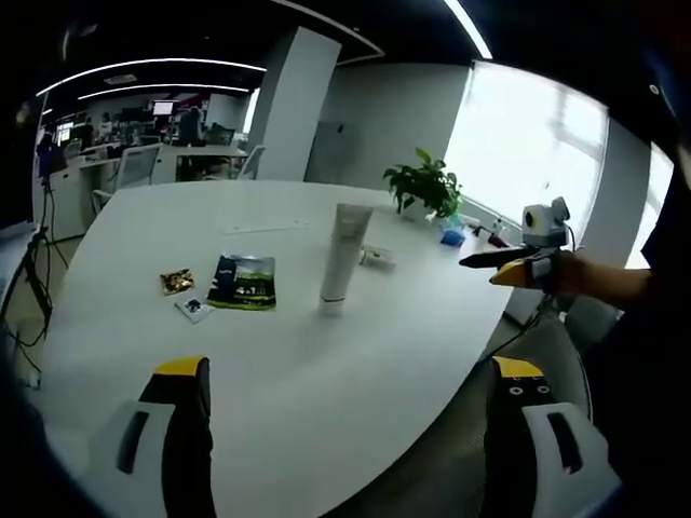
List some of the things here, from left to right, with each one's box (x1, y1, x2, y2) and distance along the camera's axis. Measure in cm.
1. gold wrapped snack: [160, 269, 194, 295]; 31.3 cm
2. small white packet: [175, 296, 215, 324]; 28.9 cm
3. gray office chair: [236, 146, 266, 180]; 182.9 cm
4. white squeeze tube: [320, 204, 372, 315]; 30.3 cm
5. small white packet: [360, 245, 395, 269]; 55.1 cm
6. green potted plant: [383, 148, 461, 221]; 99.2 cm
7. blue plastic packet: [441, 228, 465, 247]; 91.5 cm

